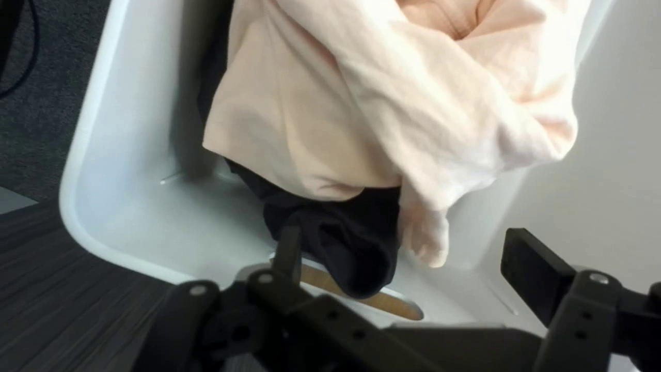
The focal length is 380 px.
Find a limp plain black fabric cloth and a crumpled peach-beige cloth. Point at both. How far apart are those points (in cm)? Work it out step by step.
Limp plain black fabric cloth: at (339, 232), depth ~ 22.4 cm
Crumpled peach-beige cloth: at (382, 113), depth ~ 14.8 cm
Difference in the image plane ~ 5.8 cm
Depth difference = 22.4 - 14.8 = 7.6 cm
Straight-line distance = sqrt(difference in the image plane**2 + depth difference**2) = sqrt(5.8**2 + 7.6**2) = 9.6 cm
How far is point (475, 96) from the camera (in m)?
0.148
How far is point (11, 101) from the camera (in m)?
0.894
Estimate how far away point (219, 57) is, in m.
0.233
